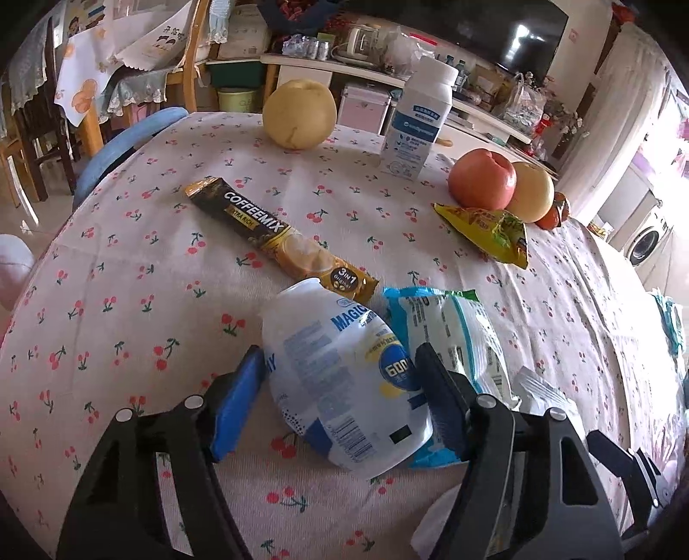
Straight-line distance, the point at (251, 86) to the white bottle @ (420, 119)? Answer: Approximately 126.0 cm.
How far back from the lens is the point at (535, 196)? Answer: 24.6 cm or so.
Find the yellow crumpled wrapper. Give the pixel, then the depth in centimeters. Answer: (487, 228), 19.2 cm
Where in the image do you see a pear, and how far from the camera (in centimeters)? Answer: (299, 114), 21.8 cm
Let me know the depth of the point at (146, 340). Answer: Around 11.2 cm.
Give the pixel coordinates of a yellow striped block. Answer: I can't spot any yellow striped block.
